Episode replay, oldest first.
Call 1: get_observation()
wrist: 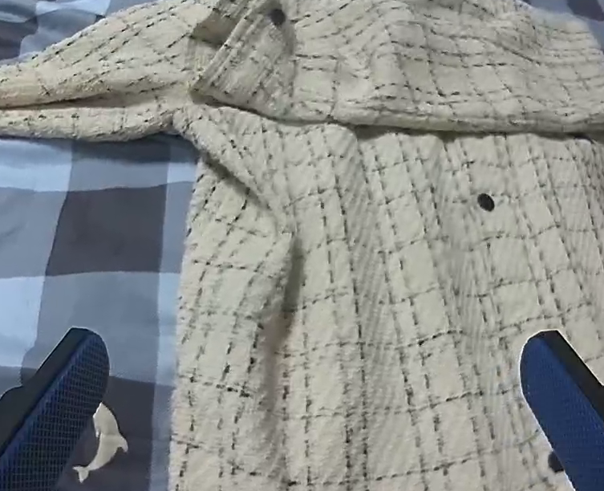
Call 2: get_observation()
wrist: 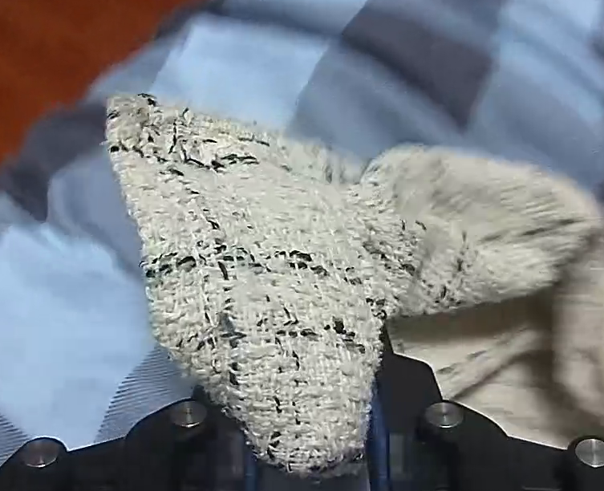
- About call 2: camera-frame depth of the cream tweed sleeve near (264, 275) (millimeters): 98
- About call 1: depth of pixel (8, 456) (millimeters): 68
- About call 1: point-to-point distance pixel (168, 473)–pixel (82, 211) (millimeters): 188
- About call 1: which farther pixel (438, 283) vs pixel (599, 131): pixel (599, 131)
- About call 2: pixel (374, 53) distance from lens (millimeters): 230
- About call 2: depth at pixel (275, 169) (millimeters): 116
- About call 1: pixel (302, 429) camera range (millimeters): 248
